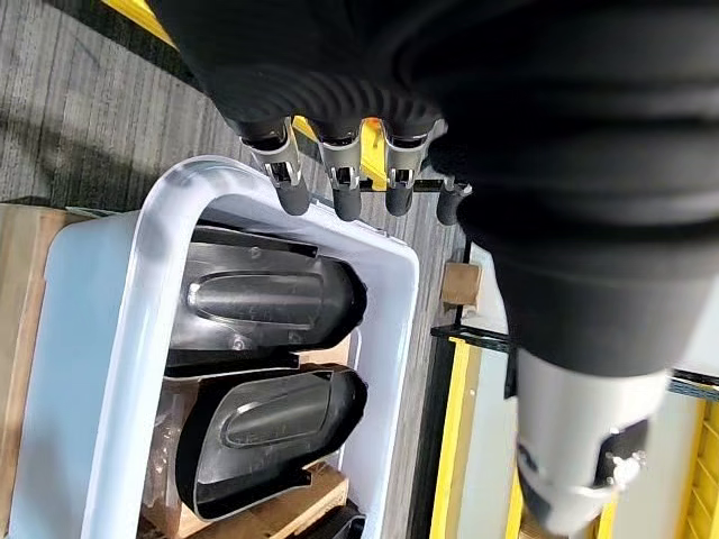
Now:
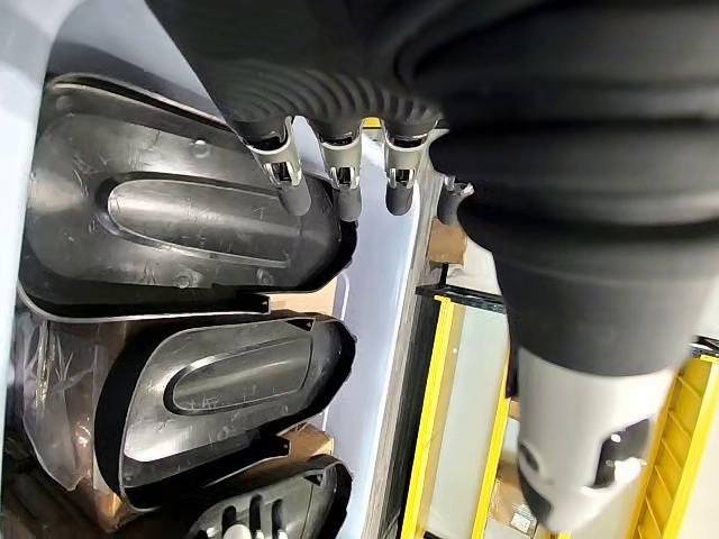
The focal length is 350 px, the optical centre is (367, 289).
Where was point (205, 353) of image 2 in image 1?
[251, 399]
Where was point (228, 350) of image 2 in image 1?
[267, 397]
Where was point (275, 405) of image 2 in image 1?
[300, 443]
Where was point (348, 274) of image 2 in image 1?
[361, 330]
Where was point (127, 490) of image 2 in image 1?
[197, 504]
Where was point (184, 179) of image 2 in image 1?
[243, 273]
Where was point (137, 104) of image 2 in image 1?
[216, 231]
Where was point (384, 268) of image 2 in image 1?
[391, 326]
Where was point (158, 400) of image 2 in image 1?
[217, 436]
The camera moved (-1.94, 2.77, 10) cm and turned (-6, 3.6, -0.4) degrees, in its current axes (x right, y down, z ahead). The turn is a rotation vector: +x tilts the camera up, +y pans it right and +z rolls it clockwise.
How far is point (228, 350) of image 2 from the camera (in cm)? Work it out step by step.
Match in image 1: (267, 397)
Lens distortion: small
Corrected for the turn = (267, 397) rotated by (6, -3.6, 0.4) degrees = (245, 359)
Parallax in x = 245 - 228 = 17 px
Pixels from centre = 245 - 367 = -122 px
Depth = (focal length * move right - pixels from centre * move ahead) / parallax = (350 * (-1.94) - (-122) * 10) / 17 = (-679 - (-1220)) / 17 = 541 / 17 = 31.8 cm
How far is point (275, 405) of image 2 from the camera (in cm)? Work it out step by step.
Match in image 1: (300, 443)
Lens distortion: small
Corrected for the turn = (300, 443) rotated by (6, -3.6, 0.4) degrees = (279, 402)
Parallax in x = 279 - 275 = 4 px, too small to triangulate
Depth by eye ≈ 38.7 cm
